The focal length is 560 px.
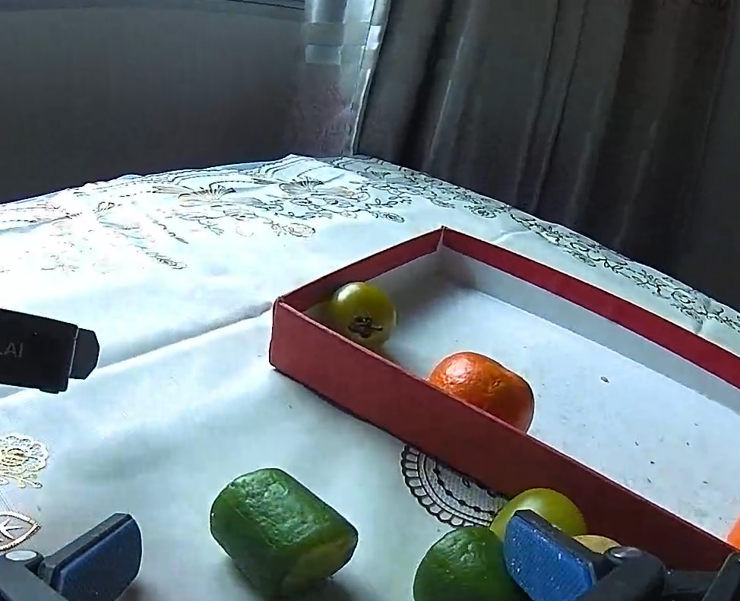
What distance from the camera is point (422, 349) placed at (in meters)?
0.30

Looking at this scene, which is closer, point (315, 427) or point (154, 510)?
point (154, 510)

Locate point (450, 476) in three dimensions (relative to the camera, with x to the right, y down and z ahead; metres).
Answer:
(0.033, 0.069, 0.217)

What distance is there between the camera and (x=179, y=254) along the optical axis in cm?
36.0

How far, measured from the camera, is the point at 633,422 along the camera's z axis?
0.28 meters

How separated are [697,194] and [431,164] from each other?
744mm

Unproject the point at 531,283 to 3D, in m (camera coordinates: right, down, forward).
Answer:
(0.107, -0.013, 0.369)

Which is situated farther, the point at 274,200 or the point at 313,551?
the point at 274,200

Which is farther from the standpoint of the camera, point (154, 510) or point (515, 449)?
point (515, 449)

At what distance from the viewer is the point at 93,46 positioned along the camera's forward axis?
72.8 cm

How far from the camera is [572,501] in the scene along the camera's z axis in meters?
0.19

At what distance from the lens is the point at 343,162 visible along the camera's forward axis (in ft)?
2.34

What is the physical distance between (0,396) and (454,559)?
0.19 metres

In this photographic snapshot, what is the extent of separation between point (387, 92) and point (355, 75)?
52 millimetres

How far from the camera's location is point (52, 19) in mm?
680

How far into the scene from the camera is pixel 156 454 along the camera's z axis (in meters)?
0.19

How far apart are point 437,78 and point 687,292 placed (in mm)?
453
